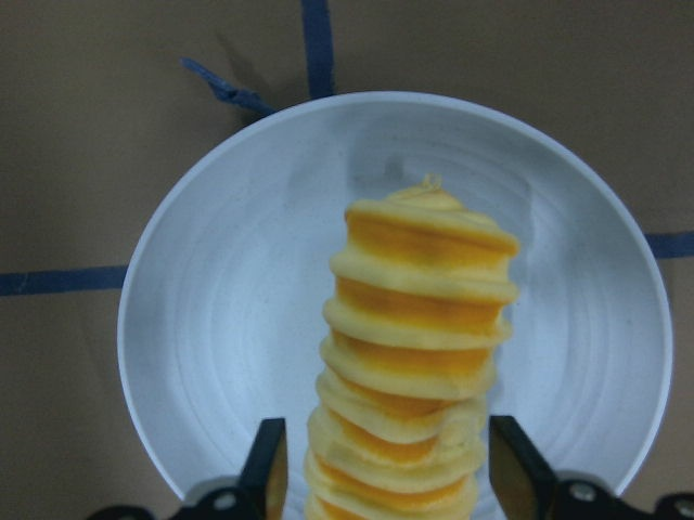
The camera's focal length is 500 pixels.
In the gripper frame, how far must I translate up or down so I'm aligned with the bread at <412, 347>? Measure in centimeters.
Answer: up by 3.2
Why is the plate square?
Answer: The plate isn't square; it is round.
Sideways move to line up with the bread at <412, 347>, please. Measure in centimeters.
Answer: right by 0.7
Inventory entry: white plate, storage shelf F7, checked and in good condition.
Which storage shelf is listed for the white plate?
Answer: The white plate is listed on shelf F7.
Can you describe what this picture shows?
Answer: A pale yellow and orange ridged, spiral-looking item lies on a round white plate, with dark gripper fingers on either side of it and blue strips on the brown surface below.
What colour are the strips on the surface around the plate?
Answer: The strips are blue.
